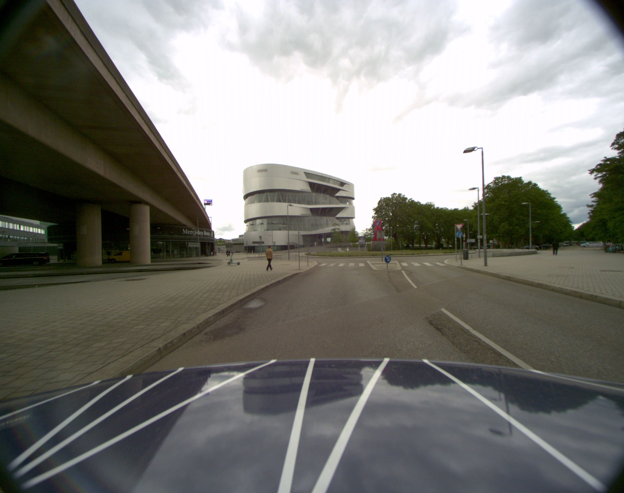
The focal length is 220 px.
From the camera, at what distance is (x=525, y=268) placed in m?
11.7

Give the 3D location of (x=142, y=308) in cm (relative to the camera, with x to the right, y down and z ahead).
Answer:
(-447, 155, 573)

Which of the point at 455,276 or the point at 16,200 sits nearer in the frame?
the point at 455,276

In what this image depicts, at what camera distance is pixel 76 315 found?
5.10 meters

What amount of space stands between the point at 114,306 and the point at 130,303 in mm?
405

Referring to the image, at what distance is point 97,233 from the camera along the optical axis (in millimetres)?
25328

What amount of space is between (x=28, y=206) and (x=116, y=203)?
12.9m

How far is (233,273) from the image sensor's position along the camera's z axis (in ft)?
46.3

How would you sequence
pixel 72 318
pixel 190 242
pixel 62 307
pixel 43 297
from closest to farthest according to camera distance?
pixel 72 318, pixel 62 307, pixel 43 297, pixel 190 242

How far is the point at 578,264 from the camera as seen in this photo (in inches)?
494

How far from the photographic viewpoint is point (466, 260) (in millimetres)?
20314

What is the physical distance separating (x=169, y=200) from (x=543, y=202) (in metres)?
96.1

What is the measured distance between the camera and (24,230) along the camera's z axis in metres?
65.4

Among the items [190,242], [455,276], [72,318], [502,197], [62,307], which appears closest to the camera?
[72,318]

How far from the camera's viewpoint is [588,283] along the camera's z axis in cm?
704

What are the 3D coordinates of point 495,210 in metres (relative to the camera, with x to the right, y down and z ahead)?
(49.79, -10.48, 59.87)

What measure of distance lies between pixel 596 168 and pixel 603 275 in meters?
30.0

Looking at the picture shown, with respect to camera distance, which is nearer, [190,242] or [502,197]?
[190,242]

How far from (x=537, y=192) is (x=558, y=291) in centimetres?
7355

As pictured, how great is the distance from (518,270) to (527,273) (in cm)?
134

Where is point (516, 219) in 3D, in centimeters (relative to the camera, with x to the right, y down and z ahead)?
(5339, -767, 5745)

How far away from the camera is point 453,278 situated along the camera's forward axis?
402 inches

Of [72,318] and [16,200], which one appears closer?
[72,318]
